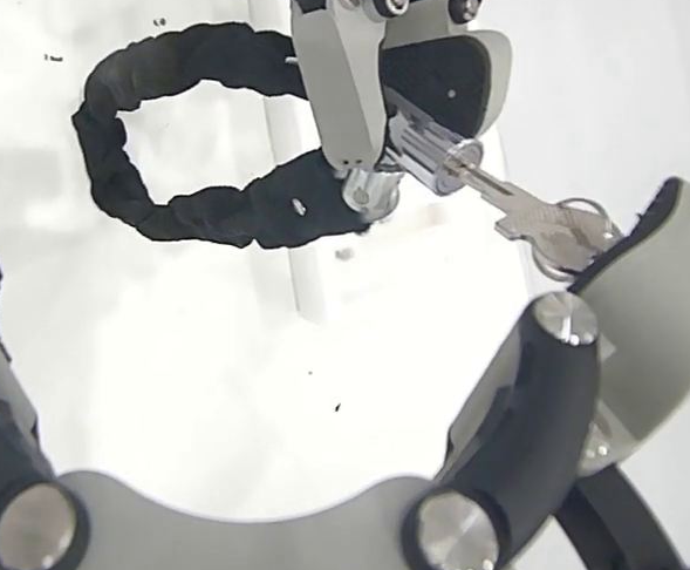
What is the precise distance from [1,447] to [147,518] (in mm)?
20

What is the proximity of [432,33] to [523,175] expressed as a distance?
1.38 metres

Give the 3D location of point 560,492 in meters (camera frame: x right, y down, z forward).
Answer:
(0.026, 0.025, 0.078)

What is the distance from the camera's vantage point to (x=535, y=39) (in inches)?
56.42

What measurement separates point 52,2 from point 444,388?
482 mm

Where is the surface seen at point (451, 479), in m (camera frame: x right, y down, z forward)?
(0.012, 0.023, 0.076)

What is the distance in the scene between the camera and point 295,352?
489 millimetres

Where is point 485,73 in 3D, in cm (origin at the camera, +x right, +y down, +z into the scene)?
(4.0, -5.9, 15.7)

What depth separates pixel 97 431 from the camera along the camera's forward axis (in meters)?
0.41

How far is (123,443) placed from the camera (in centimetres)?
42.1

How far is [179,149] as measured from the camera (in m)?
0.40

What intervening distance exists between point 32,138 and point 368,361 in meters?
0.34

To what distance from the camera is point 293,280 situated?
0.47 m

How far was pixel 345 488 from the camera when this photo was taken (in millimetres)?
538

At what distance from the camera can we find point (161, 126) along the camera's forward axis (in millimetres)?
391

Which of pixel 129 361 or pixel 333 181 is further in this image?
pixel 129 361

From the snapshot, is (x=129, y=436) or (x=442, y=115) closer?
(x=442, y=115)

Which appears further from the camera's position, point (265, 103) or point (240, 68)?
point (265, 103)

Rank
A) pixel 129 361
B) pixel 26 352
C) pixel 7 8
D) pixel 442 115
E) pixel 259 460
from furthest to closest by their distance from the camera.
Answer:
1. pixel 259 460
2. pixel 129 361
3. pixel 26 352
4. pixel 7 8
5. pixel 442 115

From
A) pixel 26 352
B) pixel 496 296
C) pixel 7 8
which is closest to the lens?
pixel 7 8

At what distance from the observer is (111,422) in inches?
16.29

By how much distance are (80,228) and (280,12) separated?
0.22m

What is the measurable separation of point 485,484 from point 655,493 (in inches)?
84.66
